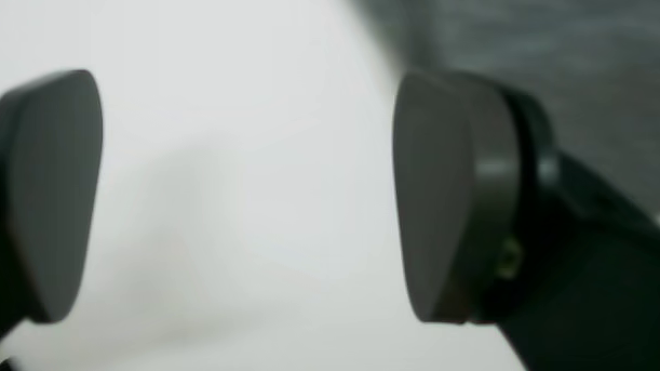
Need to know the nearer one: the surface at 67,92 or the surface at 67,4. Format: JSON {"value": "surface at 67,92"}
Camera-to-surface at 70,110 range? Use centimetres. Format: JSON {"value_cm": 9.7}
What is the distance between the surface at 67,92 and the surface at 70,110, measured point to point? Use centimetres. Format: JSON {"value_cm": 0.4}
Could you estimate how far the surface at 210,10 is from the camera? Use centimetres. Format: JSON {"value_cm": 24.2}
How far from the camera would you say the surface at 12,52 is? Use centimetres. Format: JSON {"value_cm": 30.0}
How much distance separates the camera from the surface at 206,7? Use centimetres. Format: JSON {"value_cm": 24.2}
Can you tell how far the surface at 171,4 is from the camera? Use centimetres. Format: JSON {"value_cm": 24.8}
